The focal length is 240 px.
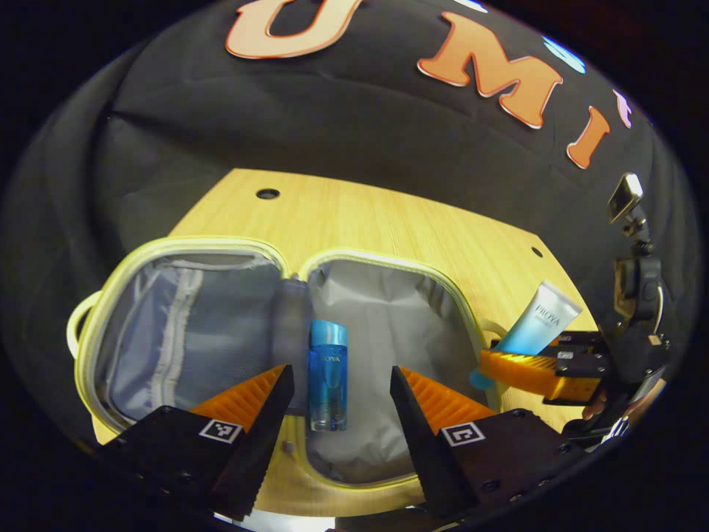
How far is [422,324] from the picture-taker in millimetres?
325

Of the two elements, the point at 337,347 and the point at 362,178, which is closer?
the point at 337,347

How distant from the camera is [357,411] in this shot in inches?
8.49

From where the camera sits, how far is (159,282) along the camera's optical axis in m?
0.24

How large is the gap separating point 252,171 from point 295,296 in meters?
0.54

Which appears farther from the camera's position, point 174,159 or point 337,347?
point 174,159

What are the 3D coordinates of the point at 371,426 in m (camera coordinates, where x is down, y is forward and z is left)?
(0.201, 0.204, -0.021)

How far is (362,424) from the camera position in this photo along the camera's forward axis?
0.20 metres

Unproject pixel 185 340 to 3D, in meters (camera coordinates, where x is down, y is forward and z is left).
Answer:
(0.097, 0.211, 0.196)

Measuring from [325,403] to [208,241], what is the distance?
0.26 meters

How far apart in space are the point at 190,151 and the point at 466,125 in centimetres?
70.9

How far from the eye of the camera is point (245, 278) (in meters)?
0.28

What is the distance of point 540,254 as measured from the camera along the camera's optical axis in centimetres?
68.6

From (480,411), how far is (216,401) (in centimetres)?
12.9

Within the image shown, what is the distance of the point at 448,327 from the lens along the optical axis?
31.7 centimetres

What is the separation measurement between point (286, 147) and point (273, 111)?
0.384 ft

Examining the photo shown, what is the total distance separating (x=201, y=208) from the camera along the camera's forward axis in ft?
1.41

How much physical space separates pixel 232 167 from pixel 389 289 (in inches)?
21.43

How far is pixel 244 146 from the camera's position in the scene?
18.80 inches

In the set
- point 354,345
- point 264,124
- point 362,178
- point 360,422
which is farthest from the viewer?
point 362,178

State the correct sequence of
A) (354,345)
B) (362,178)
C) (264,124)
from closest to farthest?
(354,345) → (264,124) → (362,178)

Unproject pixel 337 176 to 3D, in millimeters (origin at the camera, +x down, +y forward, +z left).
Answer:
(-280, 604, 46)
